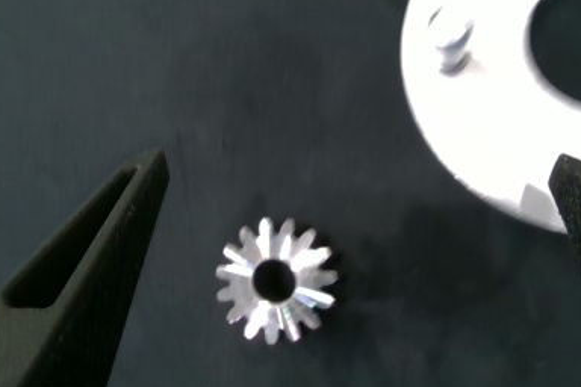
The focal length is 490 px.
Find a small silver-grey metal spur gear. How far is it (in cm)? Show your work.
Position in the image: (277, 277)
Endpoints: (272, 344), (279, 227)
Apparent size = √((279 - 272)² + (344 - 227)²) = 117 px
Real size ≈ 4.0 cm
Depth = focal length · real size / apparent size = 490 · 4.0 / 117 = 16.8 cm
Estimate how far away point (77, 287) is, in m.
0.080
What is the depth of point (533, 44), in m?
0.186
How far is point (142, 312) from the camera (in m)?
0.200
